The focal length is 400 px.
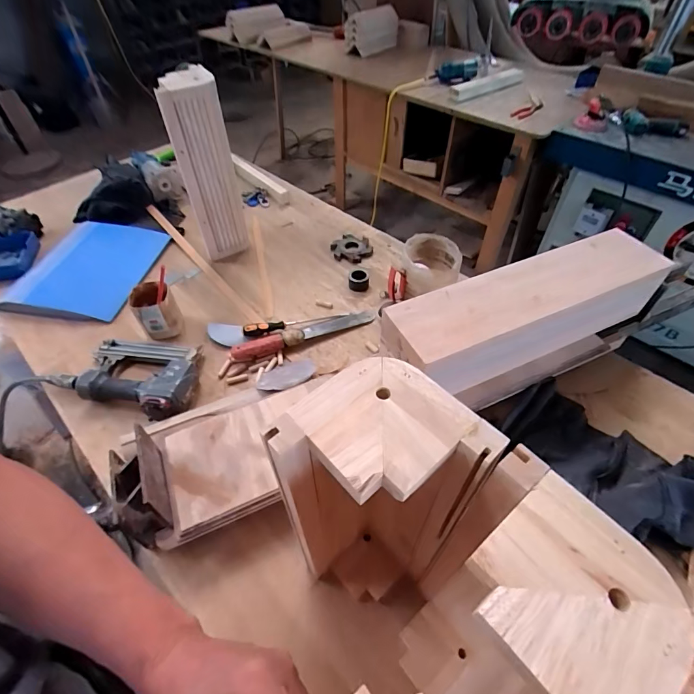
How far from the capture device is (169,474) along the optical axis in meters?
0.563

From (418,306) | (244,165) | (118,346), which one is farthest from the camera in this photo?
(244,165)

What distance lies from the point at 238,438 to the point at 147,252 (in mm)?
639

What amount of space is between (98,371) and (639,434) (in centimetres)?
94.1

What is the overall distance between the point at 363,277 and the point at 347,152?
1691mm

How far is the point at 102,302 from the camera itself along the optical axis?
0.931 m

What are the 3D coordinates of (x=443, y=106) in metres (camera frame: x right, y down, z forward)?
(0.411, -1.020, 1.681)

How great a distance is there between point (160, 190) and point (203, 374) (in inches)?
24.28

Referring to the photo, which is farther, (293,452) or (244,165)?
(244,165)

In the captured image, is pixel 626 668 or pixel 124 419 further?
pixel 124 419

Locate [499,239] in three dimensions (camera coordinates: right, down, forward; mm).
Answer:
(788, -556, 2063)

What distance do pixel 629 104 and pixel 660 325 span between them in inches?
33.17

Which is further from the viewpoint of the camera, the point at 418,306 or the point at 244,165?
the point at 244,165

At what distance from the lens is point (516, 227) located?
2.023 m

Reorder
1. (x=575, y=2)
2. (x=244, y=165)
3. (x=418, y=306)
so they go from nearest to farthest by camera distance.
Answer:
(x=418, y=306) → (x=244, y=165) → (x=575, y=2)

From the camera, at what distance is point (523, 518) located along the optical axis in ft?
0.762

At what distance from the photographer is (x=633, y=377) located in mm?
738

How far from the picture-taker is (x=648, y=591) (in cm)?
20.9

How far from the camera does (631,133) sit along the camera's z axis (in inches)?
54.82

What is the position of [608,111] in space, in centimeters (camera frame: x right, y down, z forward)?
(92.4, -83.0, 140.3)

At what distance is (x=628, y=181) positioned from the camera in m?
1.433

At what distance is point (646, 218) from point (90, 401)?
69.85 inches

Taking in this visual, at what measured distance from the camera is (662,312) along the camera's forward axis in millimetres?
806
